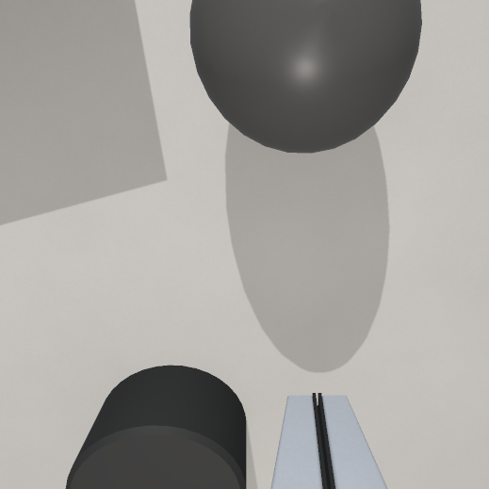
Operator: How much approach distance remains between the fingertips and point (143, 86)? A rough figure will do.
Robot: 1 cm
Operator: Okay so which is closer to the fingers, the cylinder or the ball?
(A) the ball
(B) the cylinder
Robot: B
Operator: For the next grasp on point (44, 176), shift left or shift right?
(A) right
(B) left
Robot: B
Operator: Relative to the TCP, is point (143, 86) off to the right?
(A) Yes
(B) No
Robot: B
Operator: What's the vertical misalignment between the gripper heading and point (44, 176), seen in the wrist cam?
(A) up: 7 cm
(B) down: 7 cm
Robot: A
